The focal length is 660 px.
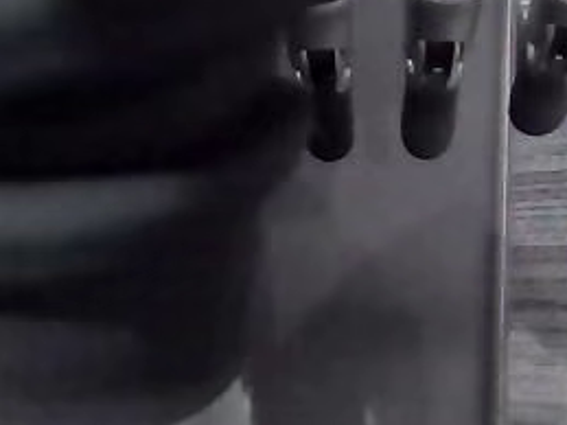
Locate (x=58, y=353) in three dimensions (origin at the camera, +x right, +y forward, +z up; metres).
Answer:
(-0.022, 0.064, -0.014)

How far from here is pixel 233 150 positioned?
0.064m

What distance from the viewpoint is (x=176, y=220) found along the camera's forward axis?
0.201 ft

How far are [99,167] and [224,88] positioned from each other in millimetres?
13

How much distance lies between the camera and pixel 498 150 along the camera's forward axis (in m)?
0.509

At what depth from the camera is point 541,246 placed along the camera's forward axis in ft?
2.098

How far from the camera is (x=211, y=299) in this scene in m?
0.069

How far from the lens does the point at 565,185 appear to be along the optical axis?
2.094 ft

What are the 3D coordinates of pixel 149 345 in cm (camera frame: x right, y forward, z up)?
(-1.4, 6.7, -1.4)

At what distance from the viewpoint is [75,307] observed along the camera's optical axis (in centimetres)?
6.2

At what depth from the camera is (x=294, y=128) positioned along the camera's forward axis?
0.074 metres

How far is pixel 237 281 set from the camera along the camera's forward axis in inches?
2.91

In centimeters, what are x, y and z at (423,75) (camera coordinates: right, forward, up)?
(3.2, 15.3, 3.0)
